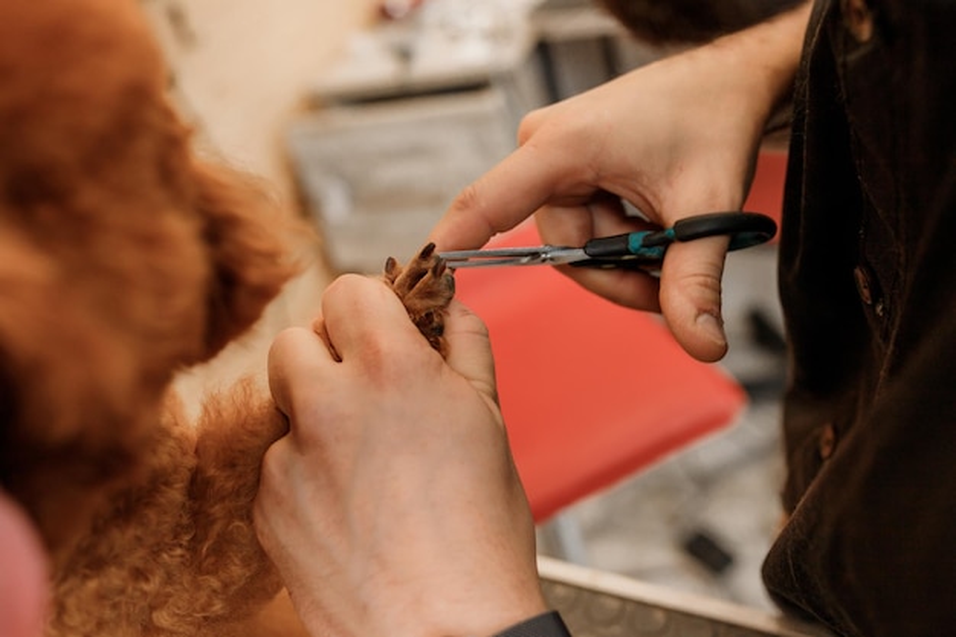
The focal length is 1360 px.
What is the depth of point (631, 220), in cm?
72.0
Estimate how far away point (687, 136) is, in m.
0.676
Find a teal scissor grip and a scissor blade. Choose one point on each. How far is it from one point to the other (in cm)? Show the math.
Teal scissor grip: pixel (680, 232), depth ≈ 65.0 cm
Scissor blade: pixel (512, 257), depth ≈ 65.4 cm
Difference across the image ≈ 8.1 cm
Depth difference = 65.4 − 65.0 = 0.4 cm
Straight-line distance = √(difference across the image² + depth difference²) = √(8.1² + 0.4²) = 8.1 cm
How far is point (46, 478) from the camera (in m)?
0.492
